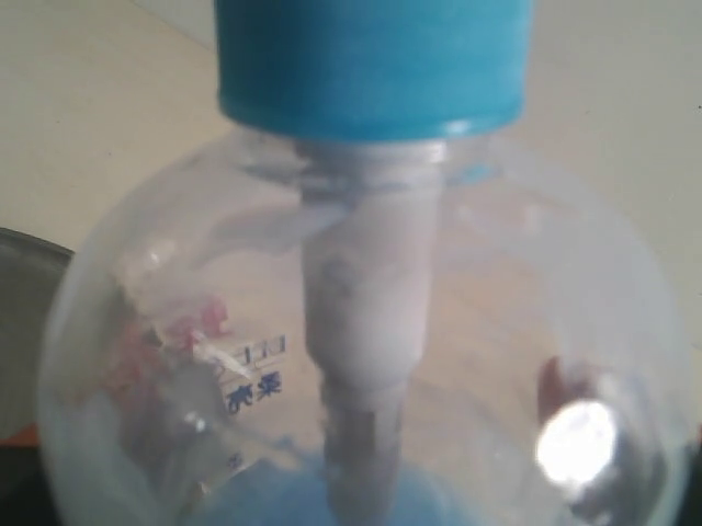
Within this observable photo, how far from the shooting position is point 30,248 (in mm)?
253

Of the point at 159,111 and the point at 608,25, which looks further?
the point at 159,111

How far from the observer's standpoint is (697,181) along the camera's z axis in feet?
1.310

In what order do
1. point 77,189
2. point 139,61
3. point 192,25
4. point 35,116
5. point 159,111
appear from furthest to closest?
point 192,25 > point 139,61 > point 159,111 > point 35,116 > point 77,189

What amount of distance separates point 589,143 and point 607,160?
0.063 ft

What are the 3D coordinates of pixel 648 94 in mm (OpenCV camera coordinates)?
(214, -106, 391)

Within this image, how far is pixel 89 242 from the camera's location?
0.952 feet

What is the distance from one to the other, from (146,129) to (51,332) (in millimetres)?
197

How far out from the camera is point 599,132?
0.417m

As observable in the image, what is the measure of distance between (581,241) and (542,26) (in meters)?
0.165

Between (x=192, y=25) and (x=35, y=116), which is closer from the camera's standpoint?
(x=35, y=116)

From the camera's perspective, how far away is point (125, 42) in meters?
0.490

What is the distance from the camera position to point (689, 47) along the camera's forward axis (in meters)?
0.368

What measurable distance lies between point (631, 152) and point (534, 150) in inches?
2.74

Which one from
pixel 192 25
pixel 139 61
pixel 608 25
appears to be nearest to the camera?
pixel 608 25

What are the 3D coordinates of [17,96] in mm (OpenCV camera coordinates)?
(-224, -98, 367)

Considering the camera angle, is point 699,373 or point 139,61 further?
point 139,61

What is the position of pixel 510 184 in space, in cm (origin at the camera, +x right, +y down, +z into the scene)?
(12.8, -4.6, 43.2)

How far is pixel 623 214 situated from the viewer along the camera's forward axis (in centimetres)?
43.3

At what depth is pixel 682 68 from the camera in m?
0.375

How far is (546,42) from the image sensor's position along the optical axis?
408 mm

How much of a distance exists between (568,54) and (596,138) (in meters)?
0.067

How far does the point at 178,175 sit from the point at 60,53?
0.563ft
